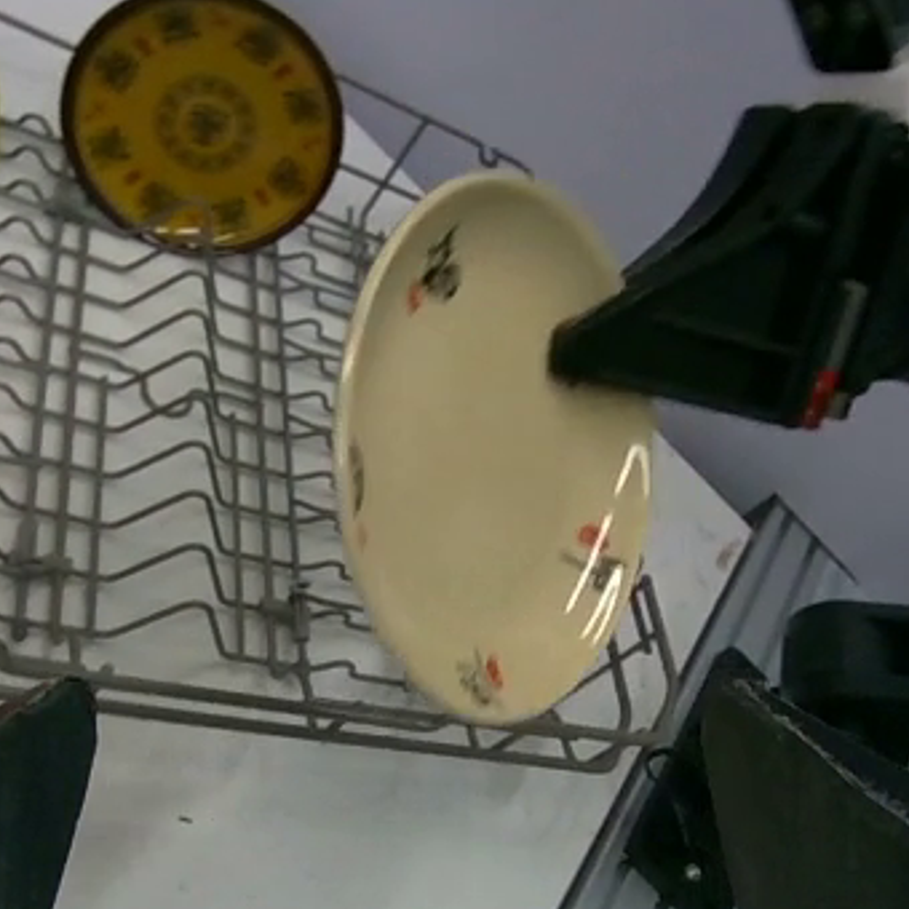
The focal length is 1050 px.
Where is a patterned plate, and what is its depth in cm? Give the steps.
Pixel: (199, 97)
Opposite edges: (62, 117), (340, 117)
Span in pixels = 340 - 62 = 278 px
True span ≈ 14.6 cm
Distance from the camera = focal length * true span / span in pixels = 1050 * 14.6 / 278 = 55.1 cm
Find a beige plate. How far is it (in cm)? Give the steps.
Pixel: (490, 477)
Opposite edges: (493, 175), (493, 723)
Span in pixels = 723 - 175 = 548 px
True span ≈ 14.7 cm
Distance from the camera = focal length * true span / span in pixels = 1050 * 14.7 / 548 = 28.2 cm
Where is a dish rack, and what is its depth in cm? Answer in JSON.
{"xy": [126, 402], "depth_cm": 53.0}
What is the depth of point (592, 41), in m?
0.73
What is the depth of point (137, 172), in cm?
57.3
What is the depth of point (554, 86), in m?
0.76
